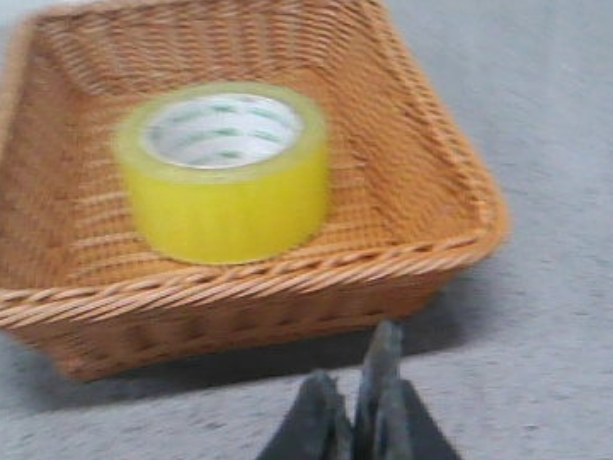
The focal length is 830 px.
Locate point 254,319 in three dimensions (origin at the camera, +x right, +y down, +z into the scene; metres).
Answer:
(-0.023, 0.039, 0.368)

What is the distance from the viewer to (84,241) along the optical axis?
467mm

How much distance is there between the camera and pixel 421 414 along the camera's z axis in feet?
0.32

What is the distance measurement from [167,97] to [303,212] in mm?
111

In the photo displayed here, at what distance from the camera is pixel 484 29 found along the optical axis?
0.71 metres

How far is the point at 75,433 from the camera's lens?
0.36 metres

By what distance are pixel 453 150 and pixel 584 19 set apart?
1.215 ft

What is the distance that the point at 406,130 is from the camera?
47.1 cm

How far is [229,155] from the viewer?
50.1cm

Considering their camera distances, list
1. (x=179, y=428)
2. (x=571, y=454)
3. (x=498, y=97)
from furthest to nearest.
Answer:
(x=498, y=97), (x=179, y=428), (x=571, y=454)

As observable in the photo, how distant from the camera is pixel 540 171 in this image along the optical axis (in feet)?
1.69

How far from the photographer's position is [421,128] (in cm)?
45.2

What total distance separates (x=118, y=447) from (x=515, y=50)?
1.524ft

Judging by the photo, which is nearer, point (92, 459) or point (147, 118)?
point (92, 459)

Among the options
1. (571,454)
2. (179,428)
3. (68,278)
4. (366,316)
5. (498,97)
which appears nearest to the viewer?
(571,454)

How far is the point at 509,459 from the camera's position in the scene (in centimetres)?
33.6

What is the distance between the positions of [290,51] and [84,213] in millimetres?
218

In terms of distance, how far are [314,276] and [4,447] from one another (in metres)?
0.15

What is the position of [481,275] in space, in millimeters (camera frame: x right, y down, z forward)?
(92, 24, 436)

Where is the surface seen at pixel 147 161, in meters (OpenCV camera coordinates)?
(-0.078, -0.034, 0.421)

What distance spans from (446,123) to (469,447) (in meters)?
0.17

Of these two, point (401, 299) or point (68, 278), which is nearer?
point (401, 299)

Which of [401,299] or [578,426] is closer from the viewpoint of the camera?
[578,426]
